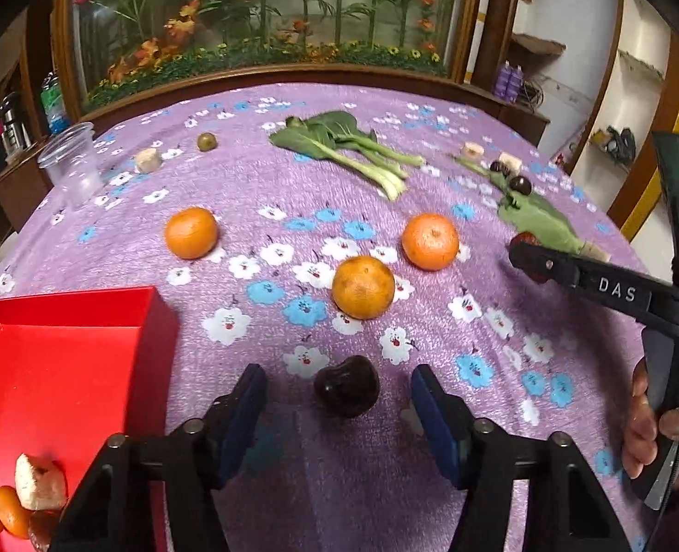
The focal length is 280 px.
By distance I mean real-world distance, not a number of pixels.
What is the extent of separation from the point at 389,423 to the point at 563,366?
12.8 cm

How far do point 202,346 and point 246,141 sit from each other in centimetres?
25.9

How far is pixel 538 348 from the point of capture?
0.145 metres

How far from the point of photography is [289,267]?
6.71 inches

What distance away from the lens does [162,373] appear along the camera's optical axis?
110 mm

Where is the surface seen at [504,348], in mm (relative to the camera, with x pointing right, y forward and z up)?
(97, 142, -41)

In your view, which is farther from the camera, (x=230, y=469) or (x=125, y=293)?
(x=125, y=293)

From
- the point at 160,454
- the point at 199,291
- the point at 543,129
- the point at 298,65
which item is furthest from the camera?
the point at 543,129

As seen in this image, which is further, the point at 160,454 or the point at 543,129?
the point at 543,129

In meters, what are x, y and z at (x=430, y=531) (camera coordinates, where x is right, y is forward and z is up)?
(0.040, 0.079, -0.108)

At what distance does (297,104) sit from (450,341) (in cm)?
44.4

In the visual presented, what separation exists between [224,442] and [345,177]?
9.01 inches

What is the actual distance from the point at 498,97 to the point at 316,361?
1.567 meters

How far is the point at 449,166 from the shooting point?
0.296m

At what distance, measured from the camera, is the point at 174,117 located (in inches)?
14.72

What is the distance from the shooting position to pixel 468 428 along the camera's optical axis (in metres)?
0.071

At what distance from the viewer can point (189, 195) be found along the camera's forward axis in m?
0.219

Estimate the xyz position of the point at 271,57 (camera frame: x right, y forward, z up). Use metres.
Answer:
(-0.275, 0.889, 0.904)

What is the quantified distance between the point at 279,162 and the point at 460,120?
400 mm

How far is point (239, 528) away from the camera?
0.076 meters

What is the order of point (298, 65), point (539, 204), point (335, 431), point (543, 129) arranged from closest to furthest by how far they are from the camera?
point (335, 431), point (539, 204), point (298, 65), point (543, 129)

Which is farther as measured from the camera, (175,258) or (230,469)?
(175,258)

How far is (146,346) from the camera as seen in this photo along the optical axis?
0.100 m
